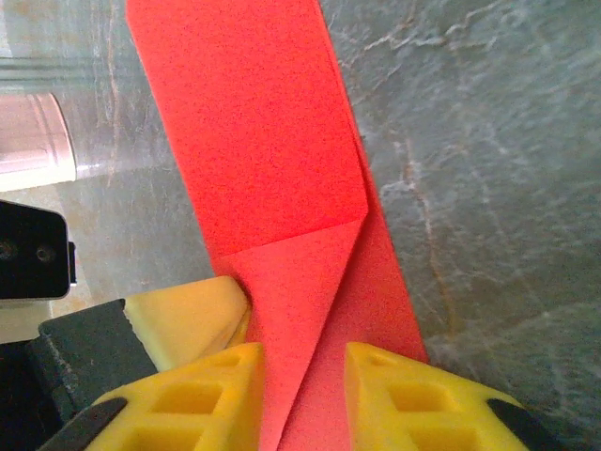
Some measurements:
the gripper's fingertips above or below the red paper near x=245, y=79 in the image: below
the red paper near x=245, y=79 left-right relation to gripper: left
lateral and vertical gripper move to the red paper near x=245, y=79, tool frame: left by 1.7 centimetres and up by 6.4 centimetres
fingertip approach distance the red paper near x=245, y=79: 4.3 centimetres
